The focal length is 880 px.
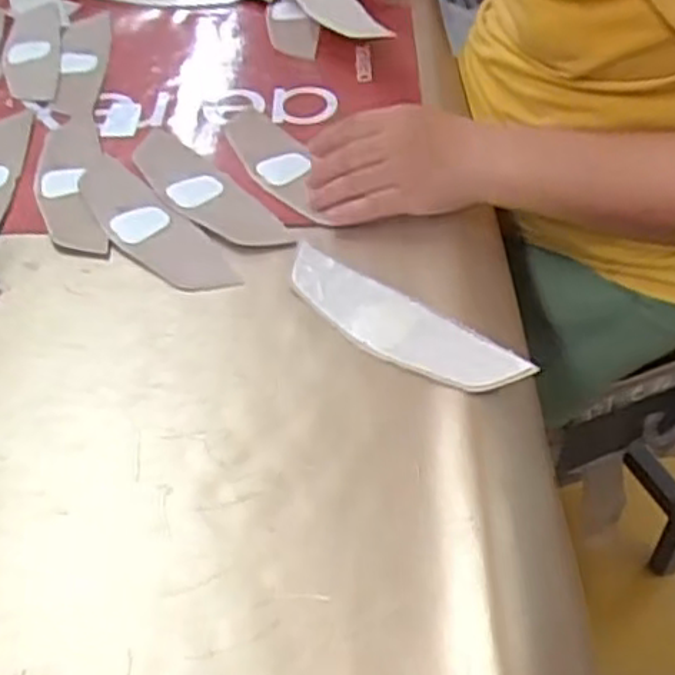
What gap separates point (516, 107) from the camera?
707 millimetres

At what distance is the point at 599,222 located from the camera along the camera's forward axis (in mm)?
598

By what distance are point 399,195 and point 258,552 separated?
0.267 meters

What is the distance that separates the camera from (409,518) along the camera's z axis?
1.470 ft

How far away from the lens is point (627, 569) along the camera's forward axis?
47.34 inches

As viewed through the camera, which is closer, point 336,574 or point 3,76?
point 336,574

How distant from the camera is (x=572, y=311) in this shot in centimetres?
71.7

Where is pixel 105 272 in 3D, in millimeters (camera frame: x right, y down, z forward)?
(-157, -44, 588)

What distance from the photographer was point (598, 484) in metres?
1.017

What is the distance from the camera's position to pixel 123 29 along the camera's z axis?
85.2cm

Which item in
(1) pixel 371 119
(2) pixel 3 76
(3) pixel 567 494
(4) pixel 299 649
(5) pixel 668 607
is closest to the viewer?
(4) pixel 299 649

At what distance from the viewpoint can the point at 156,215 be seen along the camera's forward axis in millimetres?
615

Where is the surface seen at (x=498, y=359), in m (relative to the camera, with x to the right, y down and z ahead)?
(0.093, 0.013, 0.511)

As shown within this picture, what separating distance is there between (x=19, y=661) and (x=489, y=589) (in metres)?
0.224

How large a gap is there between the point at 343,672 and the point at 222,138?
0.446m

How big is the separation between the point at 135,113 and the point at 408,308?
0.325 metres

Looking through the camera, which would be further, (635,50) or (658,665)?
(658,665)

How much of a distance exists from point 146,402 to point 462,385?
0.602ft

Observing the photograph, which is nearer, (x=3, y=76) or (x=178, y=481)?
(x=178, y=481)

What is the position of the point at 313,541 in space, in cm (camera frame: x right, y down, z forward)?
(-1.2, 10.3, 44.1)

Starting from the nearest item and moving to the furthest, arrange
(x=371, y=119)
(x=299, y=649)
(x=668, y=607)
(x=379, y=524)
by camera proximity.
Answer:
(x=299, y=649), (x=379, y=524), (x=371, y=119), (x=668, y=607)

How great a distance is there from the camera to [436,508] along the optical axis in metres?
0.450

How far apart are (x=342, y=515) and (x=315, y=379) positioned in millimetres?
93
